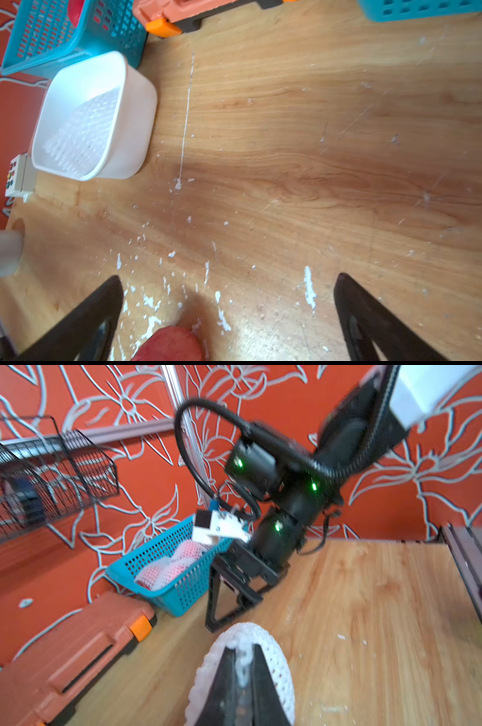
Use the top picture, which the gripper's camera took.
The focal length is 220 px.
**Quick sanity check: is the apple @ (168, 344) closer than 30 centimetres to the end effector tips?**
Yes.

